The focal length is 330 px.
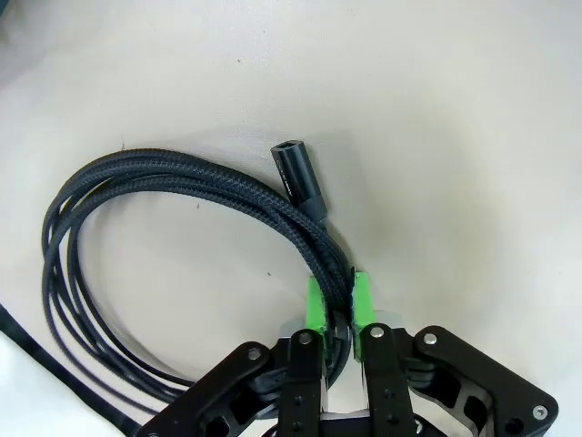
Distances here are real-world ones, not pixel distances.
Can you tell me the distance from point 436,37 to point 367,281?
0.105 metres

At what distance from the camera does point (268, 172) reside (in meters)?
0.133

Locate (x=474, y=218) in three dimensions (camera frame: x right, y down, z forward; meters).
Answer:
(0.083, -0.003, 0.135)

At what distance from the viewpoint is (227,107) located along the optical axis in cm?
12.3

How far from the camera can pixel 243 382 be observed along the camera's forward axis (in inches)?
3.61

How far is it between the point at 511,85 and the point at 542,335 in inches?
6.40

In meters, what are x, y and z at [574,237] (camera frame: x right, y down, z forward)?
(0.156, 0.008, 0.135)

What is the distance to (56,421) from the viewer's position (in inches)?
7.18

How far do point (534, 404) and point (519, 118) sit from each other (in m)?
0.112

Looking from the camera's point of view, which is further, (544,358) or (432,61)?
(544,358)

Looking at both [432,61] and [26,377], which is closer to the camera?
[432,61]

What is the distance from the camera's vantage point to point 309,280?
0.477ft

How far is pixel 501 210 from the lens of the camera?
0.435 ft

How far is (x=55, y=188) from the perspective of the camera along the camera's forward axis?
14.3 cm

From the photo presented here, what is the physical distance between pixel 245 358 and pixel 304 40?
11.3 centimetres

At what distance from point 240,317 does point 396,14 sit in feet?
0.519

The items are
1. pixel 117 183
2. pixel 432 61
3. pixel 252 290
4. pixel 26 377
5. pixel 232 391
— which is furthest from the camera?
pixel 26 377

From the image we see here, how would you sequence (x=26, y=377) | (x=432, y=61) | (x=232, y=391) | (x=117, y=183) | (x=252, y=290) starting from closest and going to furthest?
(x=232, y=391)
(x=432, y=61)
(x=117, y=183)
(x=252, y=290)
(x=26, y=377)

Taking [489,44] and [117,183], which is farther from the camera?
[117,183]

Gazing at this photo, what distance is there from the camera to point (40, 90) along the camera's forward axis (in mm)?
120

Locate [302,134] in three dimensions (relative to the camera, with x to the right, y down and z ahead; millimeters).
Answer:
(4, -35, 126)

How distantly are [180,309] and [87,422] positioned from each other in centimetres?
16.5

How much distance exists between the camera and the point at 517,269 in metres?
0.145
